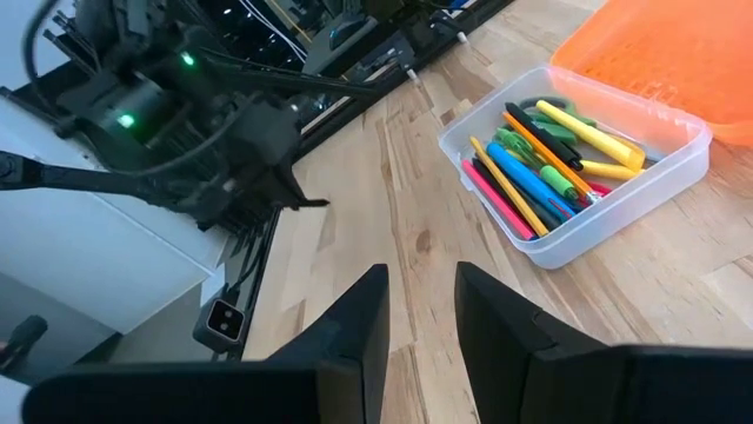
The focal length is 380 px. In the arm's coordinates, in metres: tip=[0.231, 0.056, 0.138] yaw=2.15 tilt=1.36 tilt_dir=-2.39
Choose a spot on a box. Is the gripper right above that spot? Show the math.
Box: at (673, 134)
Going straight down, the gripper lands: below the picture
Error right in the picture ≈ 0.124 m
Error up in the picture ≈ 0.155 m
Picture right, in the arm's axes = (cos(yaw), sin(yaw)) = (cos(2.15), sin(2.15)) = (-0.547, 0.837)
Picture up, in the arm's axes = (-sin(yaw), cos(yaw)) = (-0.837, -0.547)
Move = error right · picture right + error up · picture up = 0.124 · (-0.547, 0.837) + 0.155 · (-0.837, -0.547) = (-0.198, 0.019) m
Target = tip + move = (0.231, 0.056) + (-0.198, 0.019) = (0.033, 0.075) m
Length of the move = √((-0.198)² + 0.019²) = 0.199 m
Lined up (within 0.02 m)? 0.199 ≥ 0.02, so no
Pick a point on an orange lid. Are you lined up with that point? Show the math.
Orange lid: at (665, 48)
Going straight down, the gripper lands: below the picture
Error right in the picture ≈ 0.183 m
Error up in the picture ≈ 0.273 m
Picture right, in the arm's axes = (cos(yaw), sin(yaw)) = (cos(2.15), sin(2.15)) = (-0.547, 0.837)
Picture up, in the arm's axes = (-sin(yaw), cos(yaw)) = (-0.837, -0.547)
Move = error right · picture right + error up · picture up = 0.183 · (-0.547, 0.837) + 0.273 · (-0.837, -0.547) = (-0.329, 0.004) m
Target = tip + move = (0.231, 0.056) + (-0.329, 0.004) = (-0.098, 0.060) m
Length of the move = √((-0.329)² + 0.004²) = 0.329 m
Lined up (within 0.02 m)? 0.329 ≥ 0.02, so no
